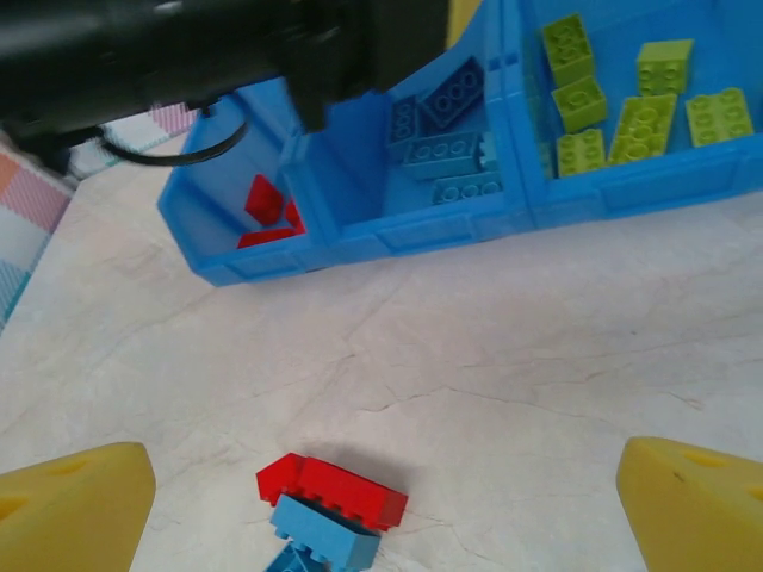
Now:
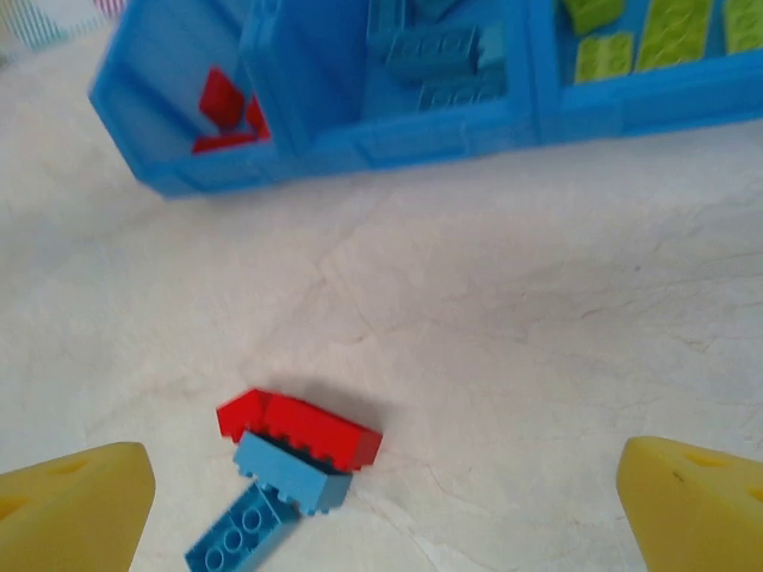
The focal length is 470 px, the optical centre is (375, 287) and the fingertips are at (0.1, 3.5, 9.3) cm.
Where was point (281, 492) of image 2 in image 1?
[314, 552]
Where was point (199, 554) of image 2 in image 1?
out of view
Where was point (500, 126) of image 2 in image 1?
[500, 214]
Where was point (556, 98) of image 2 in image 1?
[543, 189]
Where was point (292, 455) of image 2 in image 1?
[324, 516]
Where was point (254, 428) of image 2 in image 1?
[290, 491]
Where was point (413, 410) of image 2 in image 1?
[435, 472]
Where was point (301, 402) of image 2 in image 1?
[332, 465]
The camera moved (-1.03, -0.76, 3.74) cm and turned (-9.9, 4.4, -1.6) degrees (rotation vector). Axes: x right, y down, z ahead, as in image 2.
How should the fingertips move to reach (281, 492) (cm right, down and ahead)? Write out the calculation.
Match in image 1: (314, 552)
Lens distortion: small
With the camera's turn undone = (314, 552) rotated by (9.9, -4.4, 1.6) degrees = (277, 454)
Shift in y = 454 - 492 = -38 px
Pixels from centre = 454 - 287 = 167 px
Depth = (focal length * move down - pixels from centre * move ahead) / shift = (470 * (-0.76) - 167 * 3.74) / (-38) = (-357.2 - 624.58) / (-38) = -981.78 / (-38) = 25.8 cm
Right of the camera: about -5.2 cm
Down from the camera: about 11.4 cm
Offset = (right, down, depth) - fingertips = (-5.2, 11.4, 25.8) - (0.1, 3.5, 9.3) = (-5.3, 7.9, 16.5) cm
Is that point where the fingertips would close? no
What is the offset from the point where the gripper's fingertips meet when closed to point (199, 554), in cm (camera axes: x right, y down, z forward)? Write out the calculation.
Match in image 1: out of view, so can't triangulate
Depth by eye: about 27.5 cm
Right of the camera: about -10.4 cm
Down from the camera: about 15.8 cm
Offset = (right, down, depth) - fingertips = (-10.4, 15.8, 27.5) - (0.1, 3.5, 9.3) = (-10.5, 12.3, 18.2) cm
Is that point where the fingertips would close? no
